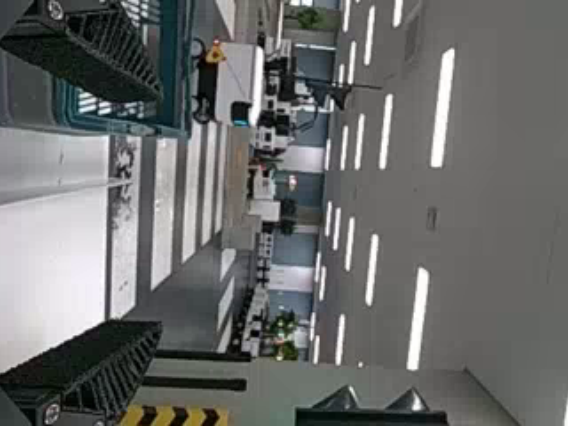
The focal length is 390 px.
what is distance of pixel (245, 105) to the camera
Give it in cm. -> About 362.5 centimeters
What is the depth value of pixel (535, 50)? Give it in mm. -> About 2572 millimeters
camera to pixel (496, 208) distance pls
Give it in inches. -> About 114.9 inches
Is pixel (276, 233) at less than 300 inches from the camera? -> No
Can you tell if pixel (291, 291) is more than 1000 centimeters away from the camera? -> Yes
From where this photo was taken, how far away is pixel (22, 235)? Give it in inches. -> About 18.3 inches
